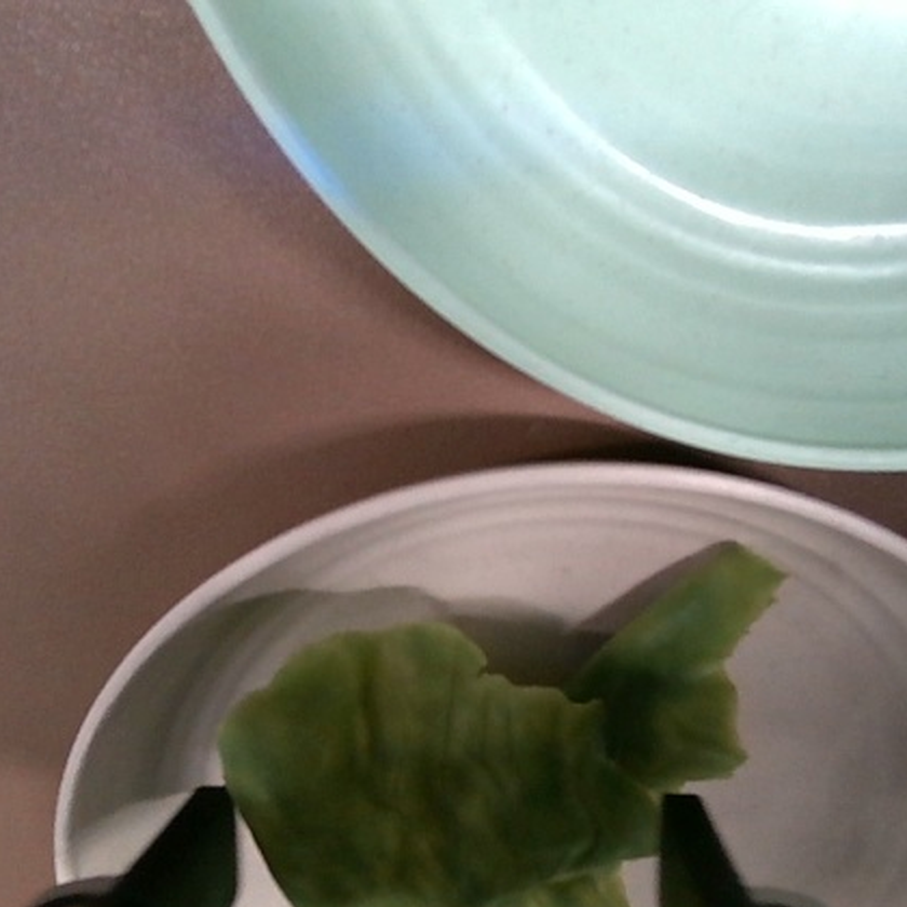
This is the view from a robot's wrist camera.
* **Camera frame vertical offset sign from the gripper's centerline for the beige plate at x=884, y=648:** Up.
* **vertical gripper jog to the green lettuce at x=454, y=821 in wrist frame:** Up by 17 millimeters.
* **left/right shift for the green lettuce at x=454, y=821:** Right by 3 millimeters.
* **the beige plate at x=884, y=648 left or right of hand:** Right.
